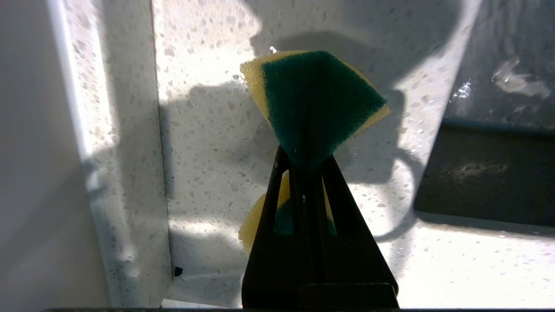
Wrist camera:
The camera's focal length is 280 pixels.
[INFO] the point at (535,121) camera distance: 16 cm.
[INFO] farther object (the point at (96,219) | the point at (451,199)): The point at (451,199).
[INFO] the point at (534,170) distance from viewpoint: 17 cm.
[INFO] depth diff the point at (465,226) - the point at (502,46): 4 cm.
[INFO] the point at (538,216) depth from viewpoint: 18 cm.
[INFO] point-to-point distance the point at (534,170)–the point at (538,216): 3 cm.
